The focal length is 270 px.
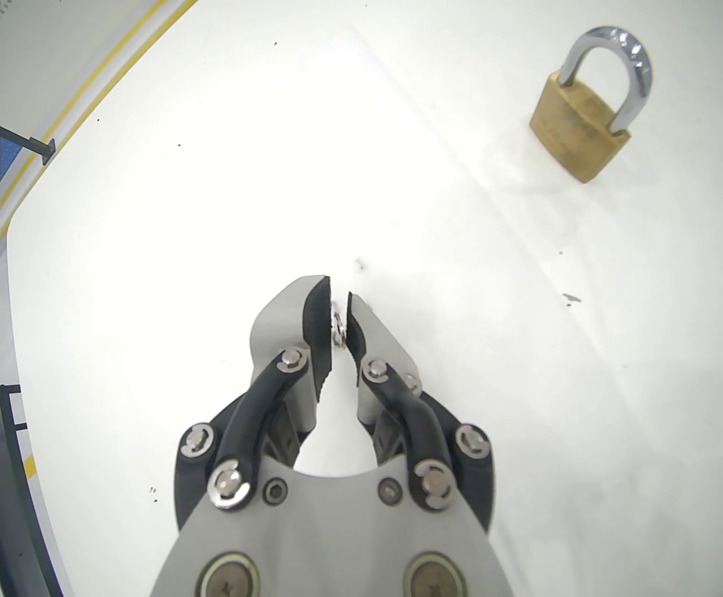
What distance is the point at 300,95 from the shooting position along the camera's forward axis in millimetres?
194

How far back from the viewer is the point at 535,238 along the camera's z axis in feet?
0.440

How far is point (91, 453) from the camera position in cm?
21.9

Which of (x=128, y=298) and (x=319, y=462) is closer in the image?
(x=319, y=462)

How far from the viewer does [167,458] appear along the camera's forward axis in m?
0.189

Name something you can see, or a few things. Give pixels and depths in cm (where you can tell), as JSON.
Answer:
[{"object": "brass padlock", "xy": [586, 121], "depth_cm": 10.5}, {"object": "white table", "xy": [169, 225], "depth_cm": 22.0}, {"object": "small silvery key", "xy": [338, 330]}]

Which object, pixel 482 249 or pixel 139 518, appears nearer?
pixel 482 249

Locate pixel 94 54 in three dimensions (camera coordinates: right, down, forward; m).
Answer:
(-1.384, -1.382, 1.317)

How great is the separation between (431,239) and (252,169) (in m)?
0.142

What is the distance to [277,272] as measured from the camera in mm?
180

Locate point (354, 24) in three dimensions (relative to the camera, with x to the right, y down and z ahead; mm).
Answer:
(9, -206, 189)

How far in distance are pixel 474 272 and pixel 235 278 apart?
6.07 inches

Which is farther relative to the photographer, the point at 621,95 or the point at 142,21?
the point at 142,21

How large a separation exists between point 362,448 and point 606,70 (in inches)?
9.91

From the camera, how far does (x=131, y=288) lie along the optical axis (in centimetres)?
22.7

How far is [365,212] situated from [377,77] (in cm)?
9.7

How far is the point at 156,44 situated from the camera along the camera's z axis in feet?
0.883

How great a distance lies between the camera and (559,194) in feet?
0.437
